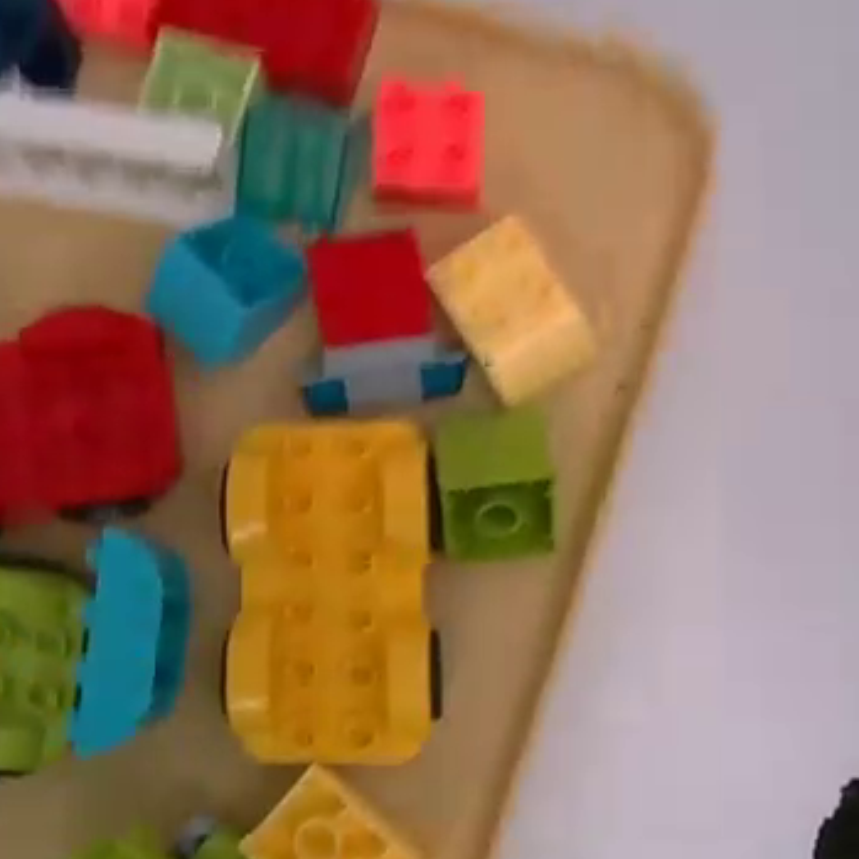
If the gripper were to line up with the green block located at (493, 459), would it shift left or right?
right

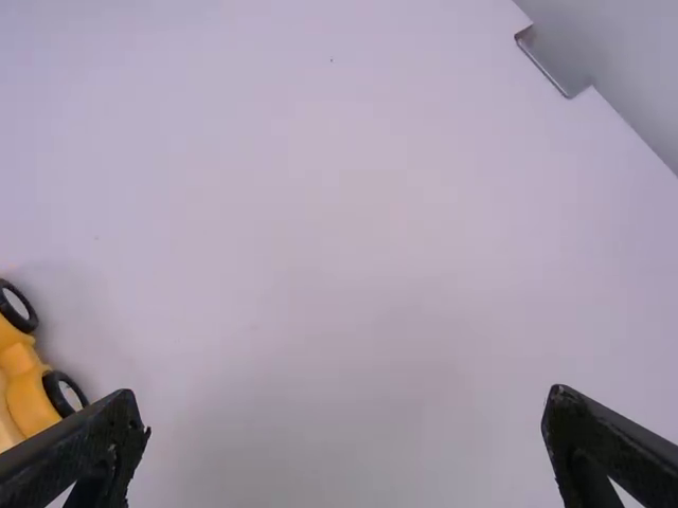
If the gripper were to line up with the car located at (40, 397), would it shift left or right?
left

